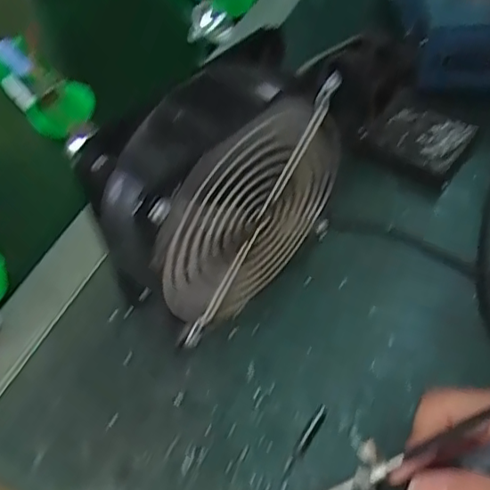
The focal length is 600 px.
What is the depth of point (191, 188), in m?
0.311
